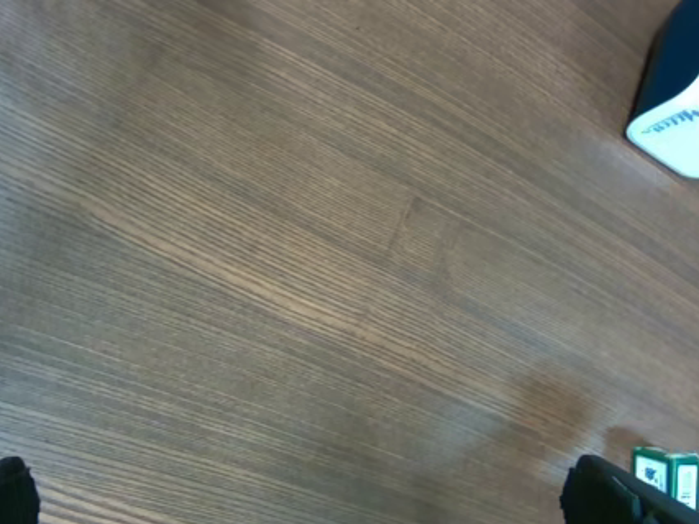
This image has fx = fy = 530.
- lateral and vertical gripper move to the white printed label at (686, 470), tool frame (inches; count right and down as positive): [10.1, 7.3]
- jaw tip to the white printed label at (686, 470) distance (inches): 14.6
